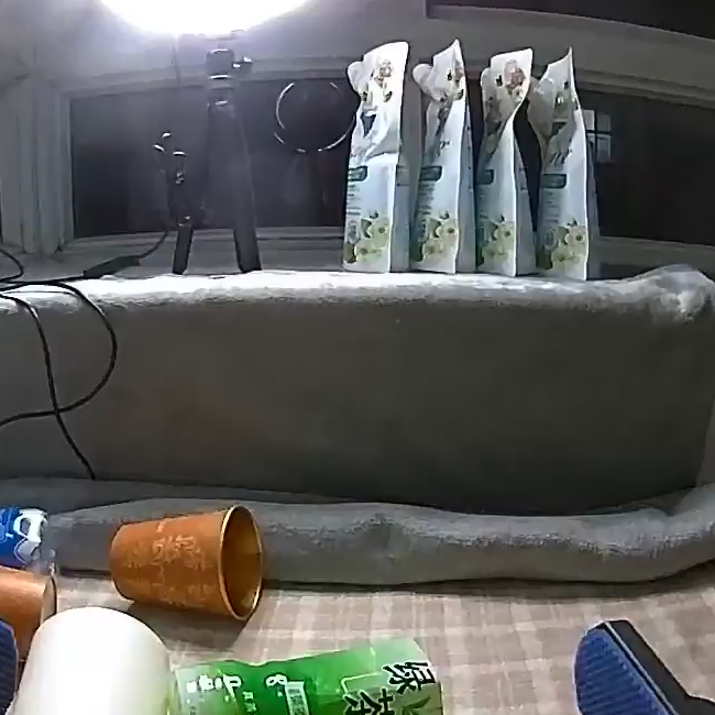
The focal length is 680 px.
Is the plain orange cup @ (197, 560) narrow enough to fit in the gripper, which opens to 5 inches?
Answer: Yes.
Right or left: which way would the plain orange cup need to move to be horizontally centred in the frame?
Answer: right
